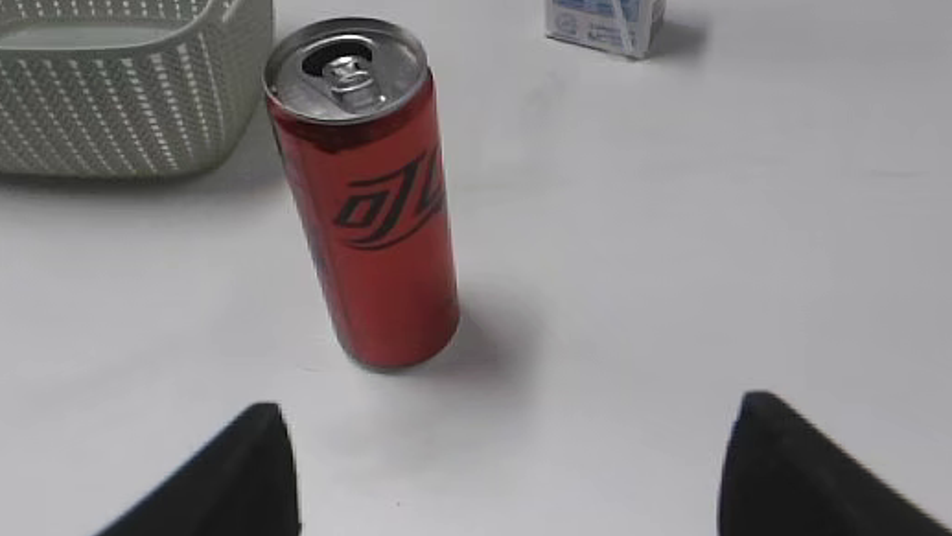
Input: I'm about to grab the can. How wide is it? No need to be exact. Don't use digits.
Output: five centimetres
